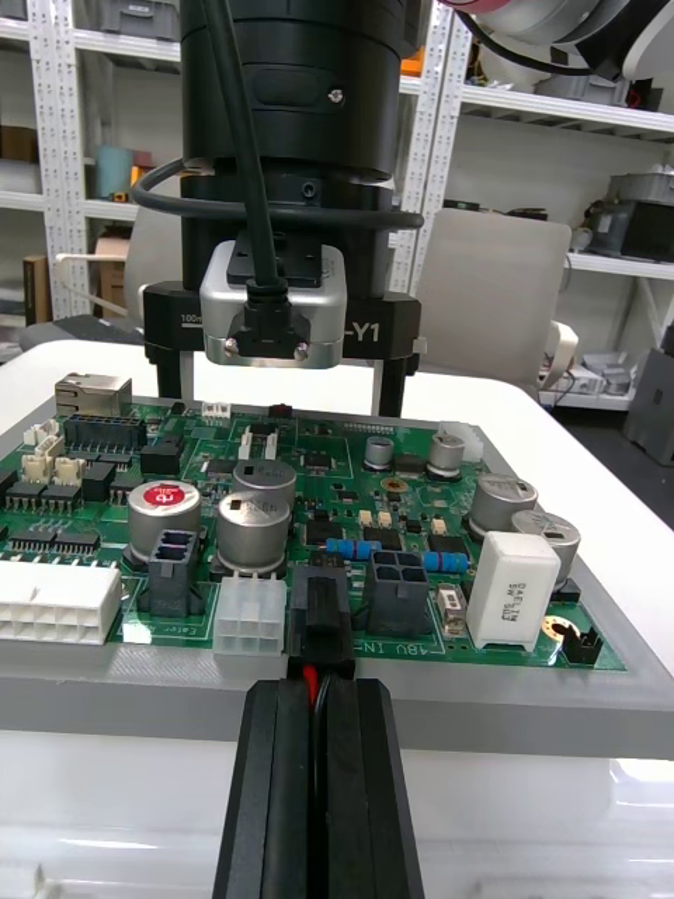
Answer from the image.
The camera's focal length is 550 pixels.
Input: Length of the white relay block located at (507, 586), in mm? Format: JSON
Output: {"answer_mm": 25}
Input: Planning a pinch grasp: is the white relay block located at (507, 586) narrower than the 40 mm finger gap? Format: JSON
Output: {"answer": true}
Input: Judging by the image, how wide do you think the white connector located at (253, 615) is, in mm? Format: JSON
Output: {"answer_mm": 14}
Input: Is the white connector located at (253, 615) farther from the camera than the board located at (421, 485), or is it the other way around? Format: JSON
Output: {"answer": "board"}
